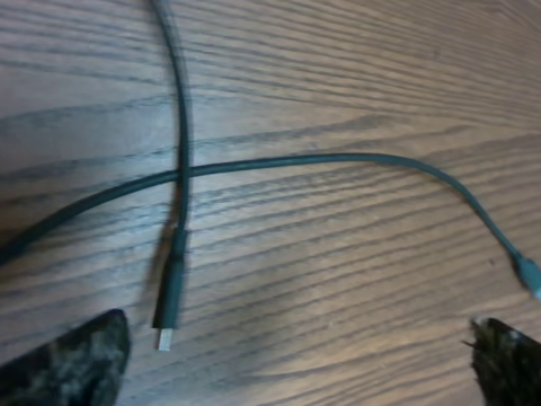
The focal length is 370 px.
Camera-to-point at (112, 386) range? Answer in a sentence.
The point at (112, 386) has a depth from the camera of 9.1 centimeters.

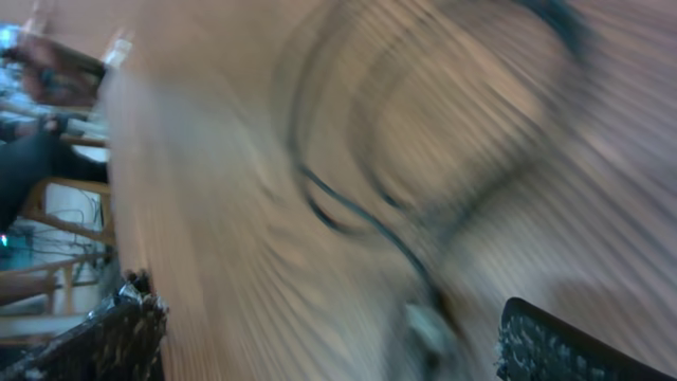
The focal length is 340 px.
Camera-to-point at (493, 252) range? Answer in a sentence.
The point at (493, 252) has a depth from the camera of 16.0 centimeters.

